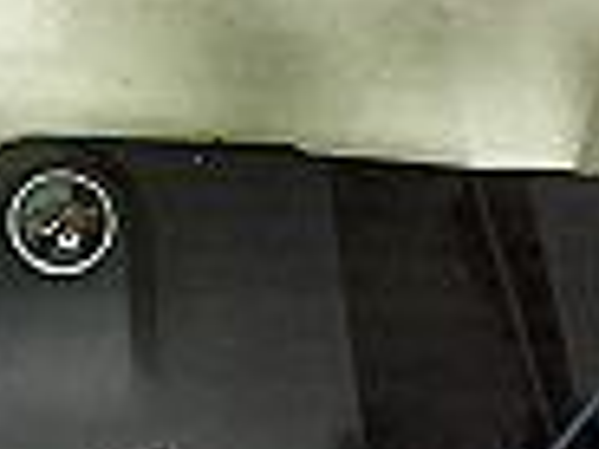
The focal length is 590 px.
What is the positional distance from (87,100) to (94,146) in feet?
1.082

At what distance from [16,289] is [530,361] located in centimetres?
38.0

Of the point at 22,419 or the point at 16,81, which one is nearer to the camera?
the point at 22,419

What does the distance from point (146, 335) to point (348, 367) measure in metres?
0.124

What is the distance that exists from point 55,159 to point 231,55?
444 mm

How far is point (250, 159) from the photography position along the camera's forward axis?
0.374m

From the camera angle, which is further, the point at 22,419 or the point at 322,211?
the point at 322,211

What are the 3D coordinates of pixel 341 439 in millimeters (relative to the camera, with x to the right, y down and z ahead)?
(24, 126, 347)

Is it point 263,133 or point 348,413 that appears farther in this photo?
point 263,133

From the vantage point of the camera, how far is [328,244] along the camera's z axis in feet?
1.254

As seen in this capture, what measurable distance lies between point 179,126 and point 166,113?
0.068 feet

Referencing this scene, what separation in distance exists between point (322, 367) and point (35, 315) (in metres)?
0.165

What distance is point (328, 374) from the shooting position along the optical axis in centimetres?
35.6

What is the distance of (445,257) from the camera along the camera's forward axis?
1.583 feet

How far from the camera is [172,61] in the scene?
0.680 metres

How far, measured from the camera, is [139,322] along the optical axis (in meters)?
0.320

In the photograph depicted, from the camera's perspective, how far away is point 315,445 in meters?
0.340

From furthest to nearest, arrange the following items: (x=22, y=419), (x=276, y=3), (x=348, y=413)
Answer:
(x=276, y=3) > (x=348, y=413) > (x=22, y=419)

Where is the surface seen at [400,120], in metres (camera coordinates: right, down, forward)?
(0.139, -0.145, 0.832)

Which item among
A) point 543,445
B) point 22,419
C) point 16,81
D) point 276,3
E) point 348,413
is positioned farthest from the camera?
point 276,3

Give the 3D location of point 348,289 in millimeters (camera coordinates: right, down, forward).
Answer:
(34, 46, 424)

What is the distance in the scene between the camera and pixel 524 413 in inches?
18.04

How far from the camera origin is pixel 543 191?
0.501 metres
